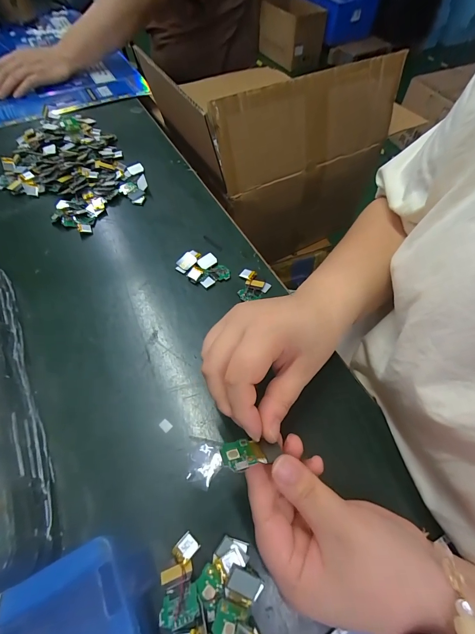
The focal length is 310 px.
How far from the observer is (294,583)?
16.6cm

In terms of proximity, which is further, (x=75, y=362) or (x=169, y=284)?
(x=169, y=284)

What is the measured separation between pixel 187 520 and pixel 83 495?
86 millimetres

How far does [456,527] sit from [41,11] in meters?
1.312

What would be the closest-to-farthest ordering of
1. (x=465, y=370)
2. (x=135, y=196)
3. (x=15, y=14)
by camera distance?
(x=465, y=370)
(x=135, y=196)
(x=15, y=14)

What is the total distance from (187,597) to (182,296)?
0.258 meters

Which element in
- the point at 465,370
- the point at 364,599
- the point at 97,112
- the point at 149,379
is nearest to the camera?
the point at 364,599

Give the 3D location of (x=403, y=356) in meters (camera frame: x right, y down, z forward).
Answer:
(0.121, 0.029, 0.222)

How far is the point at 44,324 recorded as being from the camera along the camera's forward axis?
32.7 centimetres

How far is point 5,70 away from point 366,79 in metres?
0.666

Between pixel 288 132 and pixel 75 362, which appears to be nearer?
pixel 75 362

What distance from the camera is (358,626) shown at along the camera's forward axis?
15.9 centimetres

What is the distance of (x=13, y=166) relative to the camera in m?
0.458

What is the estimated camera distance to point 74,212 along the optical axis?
408 mm

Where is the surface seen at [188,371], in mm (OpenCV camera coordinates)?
(-48, 54, 300)

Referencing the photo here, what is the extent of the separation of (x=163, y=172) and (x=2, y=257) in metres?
0.255

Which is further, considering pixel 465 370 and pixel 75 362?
pixel 75 362

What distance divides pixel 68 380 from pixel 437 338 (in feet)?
1.018

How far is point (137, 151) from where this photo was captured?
0.493m

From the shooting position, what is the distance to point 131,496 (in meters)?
0.243

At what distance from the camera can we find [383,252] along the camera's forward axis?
0.972ft

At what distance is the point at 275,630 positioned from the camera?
0.203 metres

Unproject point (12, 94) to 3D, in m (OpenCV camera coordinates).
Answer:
(-0.432, -0.425, 0.584)
